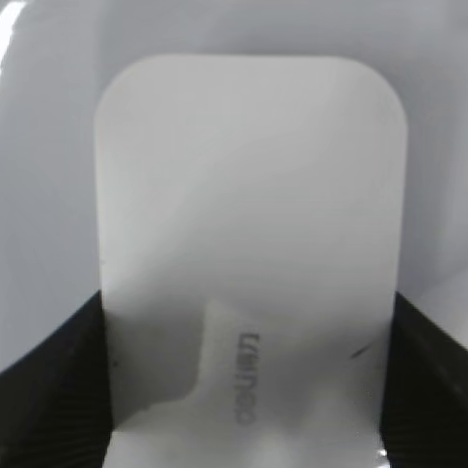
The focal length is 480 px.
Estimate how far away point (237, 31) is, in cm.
11.9
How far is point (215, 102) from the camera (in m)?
0.091
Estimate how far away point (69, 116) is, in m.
0.128
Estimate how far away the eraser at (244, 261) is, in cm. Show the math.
Physical span ≈ 6.0 cm
Edges: (100, 261), (398, 261)
Apparent span = 398 - 100 = 298 px
Distance from the camera = focal length * physical span / apparent span = 480 * 6.0 / 298 = 9.7 cm
